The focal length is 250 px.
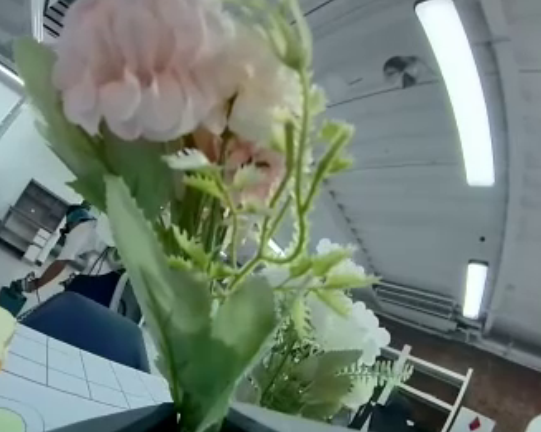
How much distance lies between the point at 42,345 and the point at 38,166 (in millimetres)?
4855

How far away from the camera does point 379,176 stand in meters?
2.70

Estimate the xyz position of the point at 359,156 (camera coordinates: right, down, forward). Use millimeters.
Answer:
(893, -603, 2630)

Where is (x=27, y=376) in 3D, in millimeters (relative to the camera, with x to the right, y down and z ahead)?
(-303, 194, 174)

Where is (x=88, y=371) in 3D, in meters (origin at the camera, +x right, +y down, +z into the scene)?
(-0.299, 0.256, 0.290)

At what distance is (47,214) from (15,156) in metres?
1.22

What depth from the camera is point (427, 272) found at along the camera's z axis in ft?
11.51

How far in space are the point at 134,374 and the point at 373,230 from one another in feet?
11.52

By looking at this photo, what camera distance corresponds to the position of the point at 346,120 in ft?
7.72

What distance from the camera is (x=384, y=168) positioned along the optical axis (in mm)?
2582

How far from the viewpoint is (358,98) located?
83.50 inches

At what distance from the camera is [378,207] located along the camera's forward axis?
10.166 feet

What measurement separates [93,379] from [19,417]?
0.18 m

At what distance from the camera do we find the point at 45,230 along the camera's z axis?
10.732 feet

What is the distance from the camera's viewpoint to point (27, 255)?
2971 mm

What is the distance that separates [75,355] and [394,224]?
3.42 m

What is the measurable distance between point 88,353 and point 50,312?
0.544 feet

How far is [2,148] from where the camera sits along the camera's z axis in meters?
2.81
